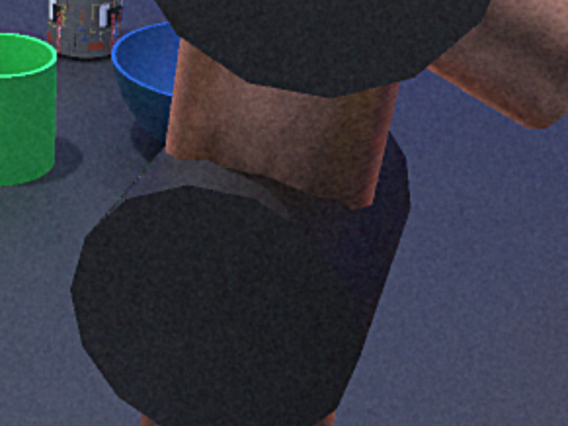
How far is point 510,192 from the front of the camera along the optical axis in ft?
2.780

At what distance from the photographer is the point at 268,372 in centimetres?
31.9

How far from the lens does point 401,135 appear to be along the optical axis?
916 millimetres

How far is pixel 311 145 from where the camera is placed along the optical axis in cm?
30.4

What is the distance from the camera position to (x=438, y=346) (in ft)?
2.179

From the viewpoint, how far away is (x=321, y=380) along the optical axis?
0.316m
